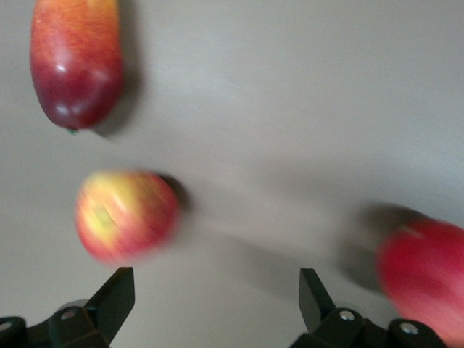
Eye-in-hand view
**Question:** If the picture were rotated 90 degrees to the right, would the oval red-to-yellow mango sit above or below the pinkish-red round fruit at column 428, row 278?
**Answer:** Above

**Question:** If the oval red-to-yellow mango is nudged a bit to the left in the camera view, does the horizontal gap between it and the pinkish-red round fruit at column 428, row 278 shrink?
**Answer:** No

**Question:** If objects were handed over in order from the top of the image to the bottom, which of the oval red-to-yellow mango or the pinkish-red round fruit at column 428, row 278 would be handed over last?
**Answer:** The pinkish-red round fruit

